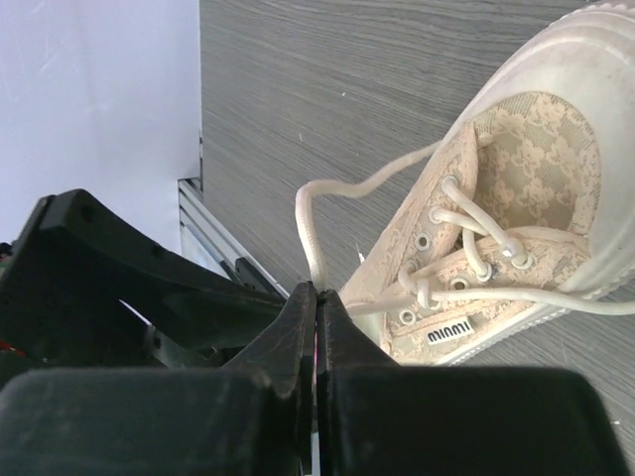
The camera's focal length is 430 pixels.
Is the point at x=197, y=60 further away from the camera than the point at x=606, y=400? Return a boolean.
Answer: true
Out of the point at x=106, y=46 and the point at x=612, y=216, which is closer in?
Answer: the point at x=612, y=216
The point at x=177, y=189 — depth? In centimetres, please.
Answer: about 67.3 centimetres
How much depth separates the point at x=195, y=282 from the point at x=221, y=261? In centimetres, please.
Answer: about 40.8 centimetres
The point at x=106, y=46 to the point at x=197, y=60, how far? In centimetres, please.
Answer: about 10.6 centimetres
